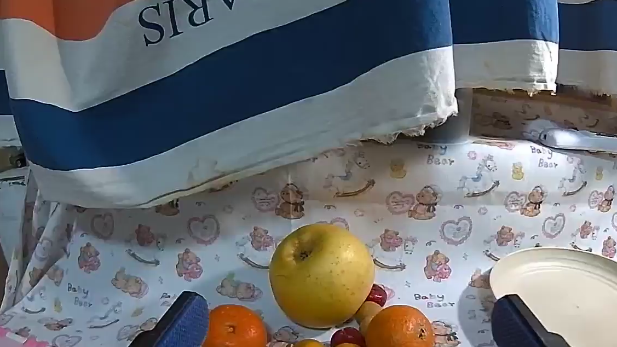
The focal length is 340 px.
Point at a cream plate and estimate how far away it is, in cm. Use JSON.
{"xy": [584, 297], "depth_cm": 27.3}
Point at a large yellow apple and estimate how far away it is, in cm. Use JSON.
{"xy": [320, 267], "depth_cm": 24.0}
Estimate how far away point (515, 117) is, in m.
0.424
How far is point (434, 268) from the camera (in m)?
0.343
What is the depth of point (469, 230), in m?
0.343
